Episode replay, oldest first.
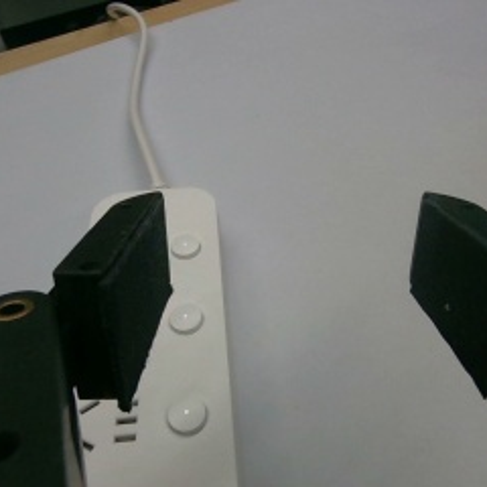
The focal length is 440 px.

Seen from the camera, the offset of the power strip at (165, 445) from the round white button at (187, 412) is 0.3 in left, 0.4 in down and 0.3 in back.
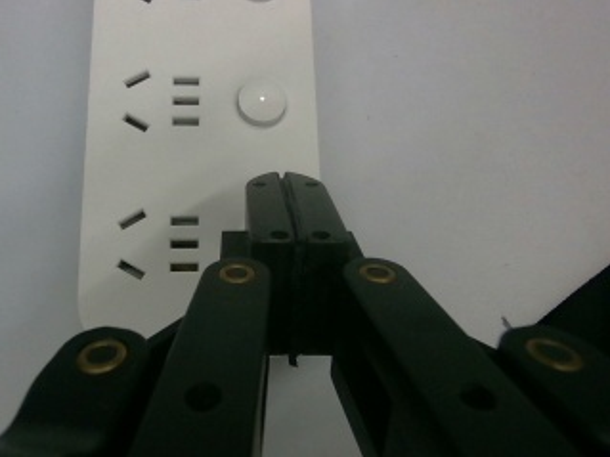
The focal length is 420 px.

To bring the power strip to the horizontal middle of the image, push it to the right.
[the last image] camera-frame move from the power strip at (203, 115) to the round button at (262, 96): 0.7 in right, 0.2 in up and 0.0 in forward
